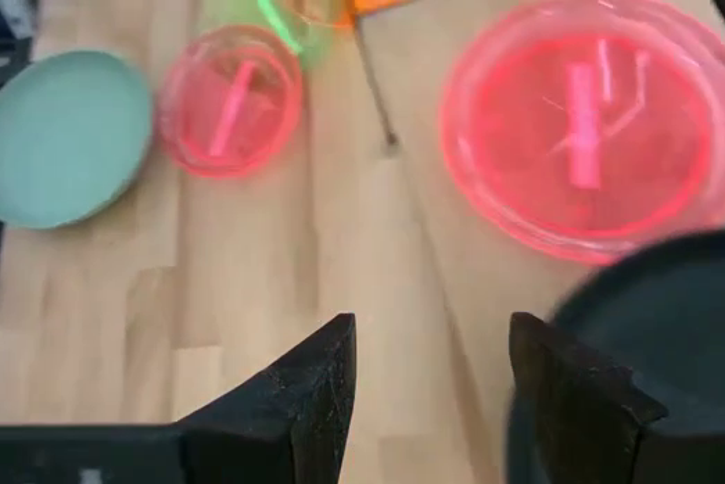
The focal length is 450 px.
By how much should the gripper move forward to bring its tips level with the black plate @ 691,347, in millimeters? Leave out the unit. 66
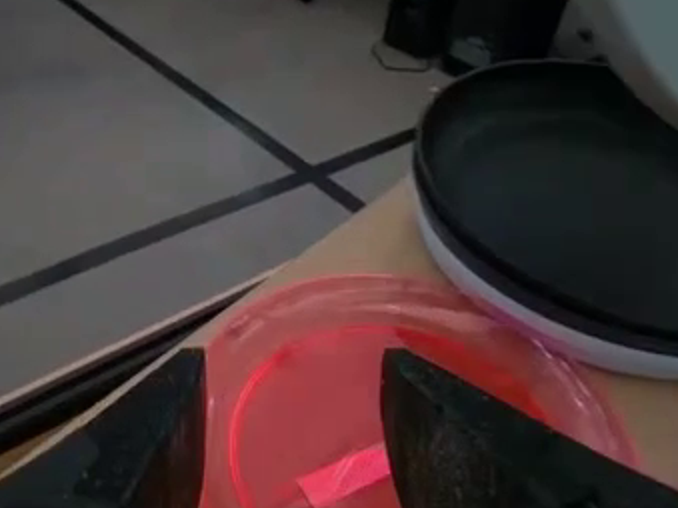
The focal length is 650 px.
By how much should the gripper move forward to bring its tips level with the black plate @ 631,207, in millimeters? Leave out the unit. 204
